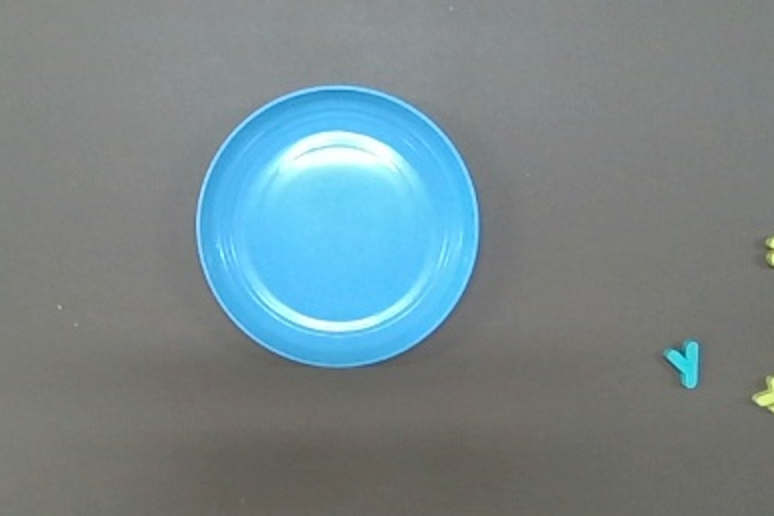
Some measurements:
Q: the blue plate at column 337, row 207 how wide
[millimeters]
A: 197 millimetres
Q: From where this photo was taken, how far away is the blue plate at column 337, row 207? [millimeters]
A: 560 millimetres
